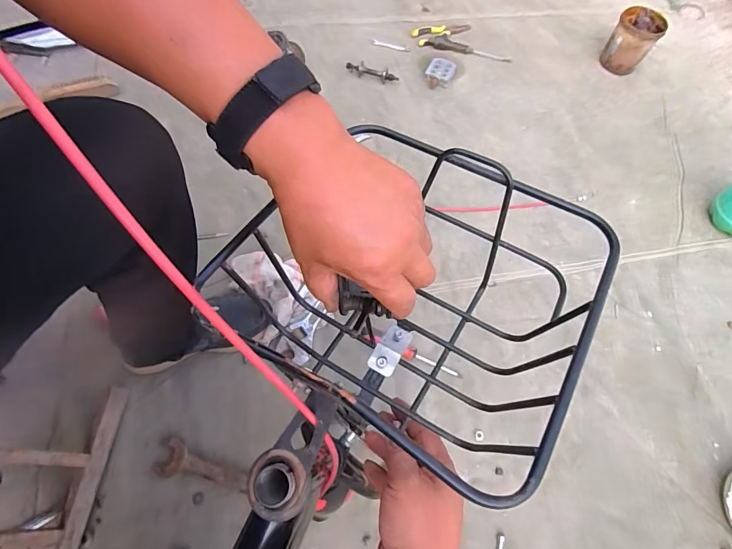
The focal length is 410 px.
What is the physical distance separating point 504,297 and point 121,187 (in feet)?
2.30

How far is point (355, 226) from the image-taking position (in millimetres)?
263

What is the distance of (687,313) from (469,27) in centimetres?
97.5

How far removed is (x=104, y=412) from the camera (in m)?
0.67

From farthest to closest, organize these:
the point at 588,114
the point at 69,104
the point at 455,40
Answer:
the point at 455,40 > the point at 588,114 > the point at 69,104

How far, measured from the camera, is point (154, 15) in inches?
8.48

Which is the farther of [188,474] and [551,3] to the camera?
[551,3]

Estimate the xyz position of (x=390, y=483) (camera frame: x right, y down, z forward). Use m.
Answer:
(0.020, 0.164, 0.323)

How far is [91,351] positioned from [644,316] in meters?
1.06

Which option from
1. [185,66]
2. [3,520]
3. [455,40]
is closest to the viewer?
[185,66]

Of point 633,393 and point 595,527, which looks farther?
point 633,393

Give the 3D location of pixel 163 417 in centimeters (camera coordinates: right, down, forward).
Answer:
(-34.6, 24.4, 71.1)

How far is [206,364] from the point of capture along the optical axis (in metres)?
0.75

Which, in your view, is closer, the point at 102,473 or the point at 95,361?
the point at 102,473

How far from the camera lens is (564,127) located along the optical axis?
107.5 cm

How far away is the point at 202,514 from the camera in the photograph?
0.64 m

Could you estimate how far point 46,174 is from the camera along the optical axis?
404mm

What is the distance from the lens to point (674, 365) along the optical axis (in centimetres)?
80.6

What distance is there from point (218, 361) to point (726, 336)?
1.02m

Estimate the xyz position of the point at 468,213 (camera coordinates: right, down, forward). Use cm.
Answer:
(23.5, -14.0, 93.4)

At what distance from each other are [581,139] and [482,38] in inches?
17.31

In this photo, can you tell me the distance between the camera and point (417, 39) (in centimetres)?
118.7

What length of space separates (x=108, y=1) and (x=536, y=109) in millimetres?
1105
